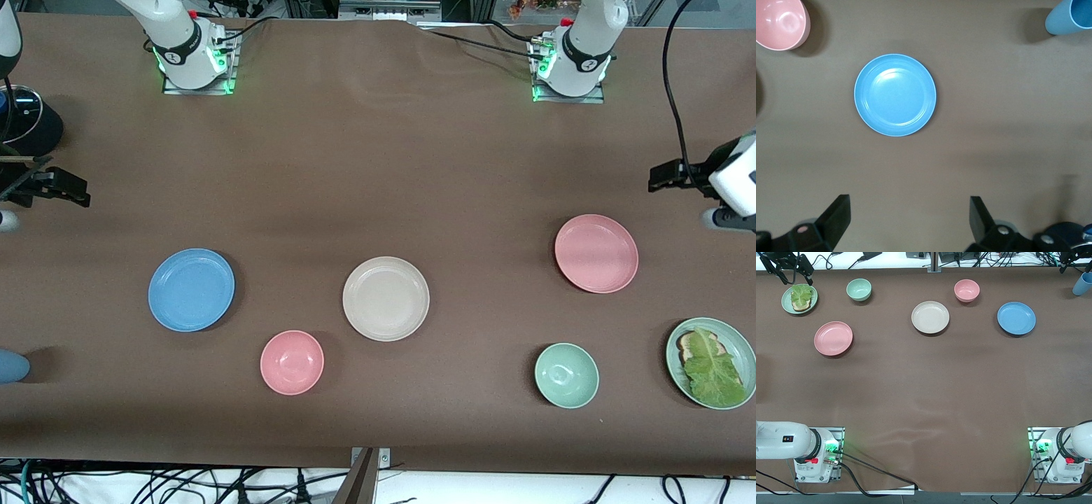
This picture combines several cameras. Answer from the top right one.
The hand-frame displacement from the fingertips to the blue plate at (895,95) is 6.1 centimeters to the left, 9.8 centimeters up and 35.9 centimeters forward.
